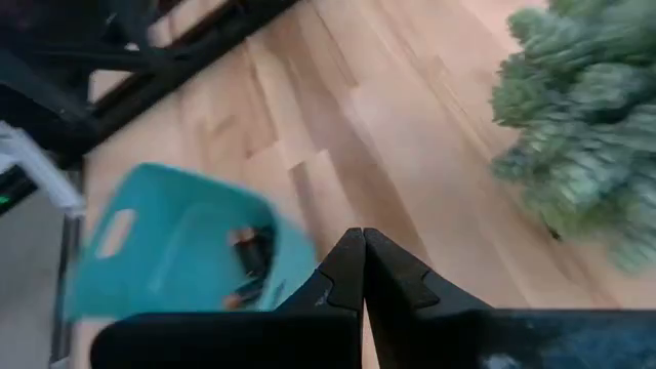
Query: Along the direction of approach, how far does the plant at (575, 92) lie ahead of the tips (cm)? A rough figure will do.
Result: 4cm from the fingertips.
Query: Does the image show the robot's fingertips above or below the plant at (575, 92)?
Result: In the image, the robot's fingertips are below the plant at (575, 92).
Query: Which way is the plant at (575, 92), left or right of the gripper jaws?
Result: The answer is right.
